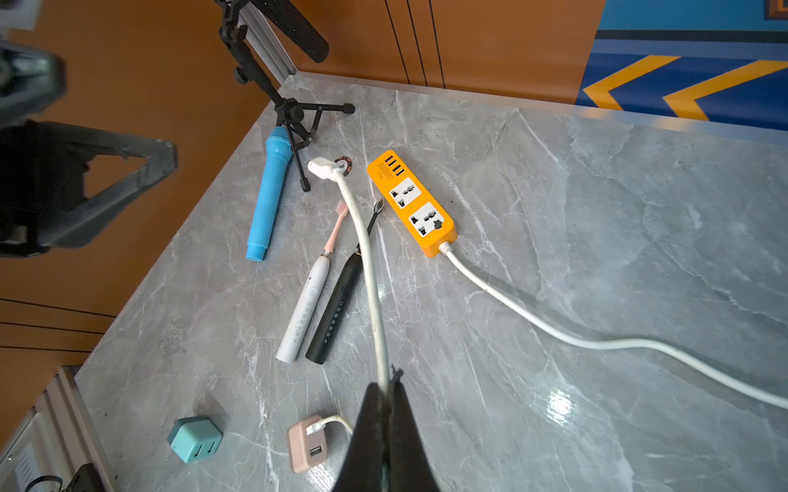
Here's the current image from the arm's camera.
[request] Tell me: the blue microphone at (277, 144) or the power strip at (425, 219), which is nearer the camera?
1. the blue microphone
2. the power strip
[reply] 2
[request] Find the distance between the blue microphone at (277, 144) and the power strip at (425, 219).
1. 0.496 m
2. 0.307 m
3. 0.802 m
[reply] 2
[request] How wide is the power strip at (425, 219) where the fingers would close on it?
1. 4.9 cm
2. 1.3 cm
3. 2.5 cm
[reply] 1
